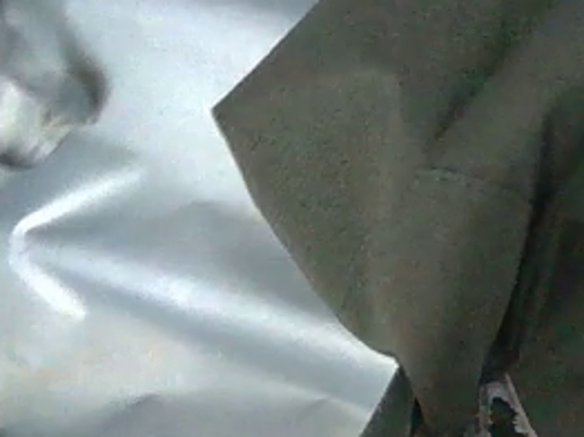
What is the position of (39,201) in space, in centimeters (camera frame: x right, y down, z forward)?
(-13.1, -0.8, 49.5)

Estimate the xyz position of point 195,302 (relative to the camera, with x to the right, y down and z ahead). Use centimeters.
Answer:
(-4.7, 4.2, 45.1)

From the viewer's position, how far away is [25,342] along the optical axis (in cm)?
50.1

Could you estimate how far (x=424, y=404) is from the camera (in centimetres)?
11.6

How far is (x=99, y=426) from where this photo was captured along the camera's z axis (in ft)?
1.54

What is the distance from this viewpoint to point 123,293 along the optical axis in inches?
18.50

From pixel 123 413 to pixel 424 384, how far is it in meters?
0.37

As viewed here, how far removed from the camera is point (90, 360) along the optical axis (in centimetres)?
48.3

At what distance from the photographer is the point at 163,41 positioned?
469 millimetres

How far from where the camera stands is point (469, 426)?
10.6 centimetres

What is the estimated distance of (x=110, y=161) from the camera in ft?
1.59

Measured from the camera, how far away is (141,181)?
0.48 metres

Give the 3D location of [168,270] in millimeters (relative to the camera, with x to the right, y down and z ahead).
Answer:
(-60, 27, 459)
